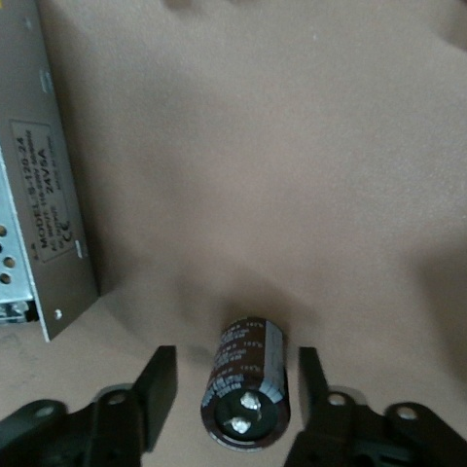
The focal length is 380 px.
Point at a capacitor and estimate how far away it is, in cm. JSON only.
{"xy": [248, 384], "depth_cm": 11.6}
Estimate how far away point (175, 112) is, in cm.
14.3
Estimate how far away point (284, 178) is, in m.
0.148
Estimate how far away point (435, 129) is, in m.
0.142
